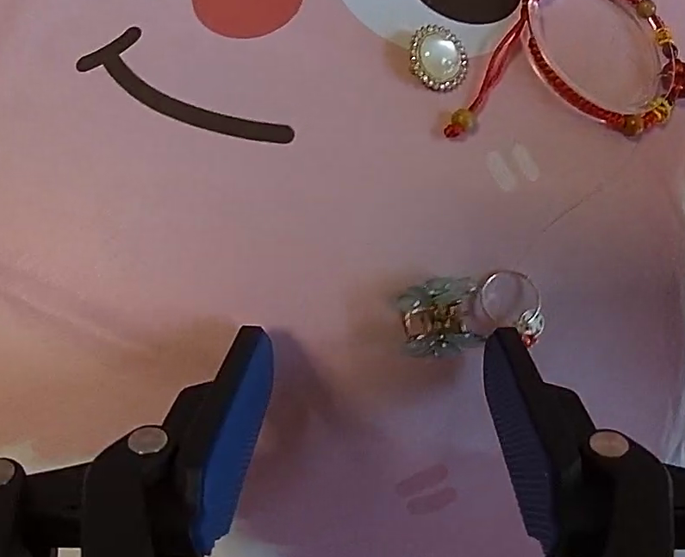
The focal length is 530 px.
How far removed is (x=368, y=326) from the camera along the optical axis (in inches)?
5.31

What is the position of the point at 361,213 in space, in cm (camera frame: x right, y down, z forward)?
(0.5, -1.7, 13.7)

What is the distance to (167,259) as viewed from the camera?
13.2 centimetres

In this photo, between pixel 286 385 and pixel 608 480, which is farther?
pixel 286 385

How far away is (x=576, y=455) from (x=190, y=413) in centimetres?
6.6

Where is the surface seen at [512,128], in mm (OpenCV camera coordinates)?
(49, -43, 144)

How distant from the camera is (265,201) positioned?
135 mm

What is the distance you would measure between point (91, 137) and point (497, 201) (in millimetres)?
115

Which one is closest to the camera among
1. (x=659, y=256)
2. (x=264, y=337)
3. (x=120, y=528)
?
(x=120, y=528)

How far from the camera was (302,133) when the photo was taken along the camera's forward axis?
0.452 feet

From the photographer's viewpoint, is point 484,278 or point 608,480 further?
point 484,278

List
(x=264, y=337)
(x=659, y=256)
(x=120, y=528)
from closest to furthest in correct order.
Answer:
(x=120, y=528) → (x=264, y=337) → (x=659, y=256)

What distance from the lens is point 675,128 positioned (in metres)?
0.150

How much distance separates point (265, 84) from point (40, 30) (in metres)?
0.078

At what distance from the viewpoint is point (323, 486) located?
13.0cm

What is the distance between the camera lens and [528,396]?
9.1 centimetres

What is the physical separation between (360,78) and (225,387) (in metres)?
0.092

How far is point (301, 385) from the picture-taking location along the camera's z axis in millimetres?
132

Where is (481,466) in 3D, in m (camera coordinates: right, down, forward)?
(0.036, 0.052, 0.134)

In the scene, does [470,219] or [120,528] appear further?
[470,219]

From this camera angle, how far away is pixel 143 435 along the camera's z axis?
3.29 inches

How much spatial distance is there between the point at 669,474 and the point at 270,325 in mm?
96

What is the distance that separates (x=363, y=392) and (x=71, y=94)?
0.116 m
